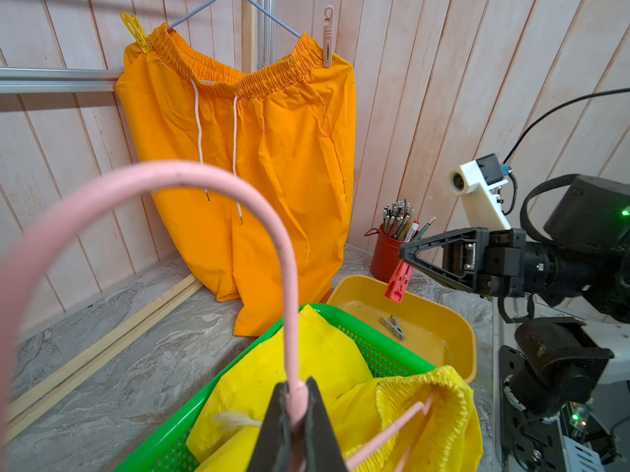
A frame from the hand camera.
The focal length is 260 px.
does the camera sit more than 0.1m from the point at (527, 283)
Yep.
Tell me if the point at (228, 224) is nearer to the camera than 0.2m.
Nope.
How far apart are the point at (221, 385) and the point at (527, 283) in real space, point to point? Report lengths in meters.
Around 0.344m.
Estimate the distance that separates the point at (125, 44) and the point at (466, 242). Report lengths in meters.
Around 0.639m.
For the log: distance between the point at (323, 126) and the point at (328, 188)? Report lengths in meters.
Around 0.103m.
The point at (466, 242) vs the point at (125, 44): is the first one nearer the camera?
Yep.
is the camera less than 1m away from the point at (328, 188)
Yep.
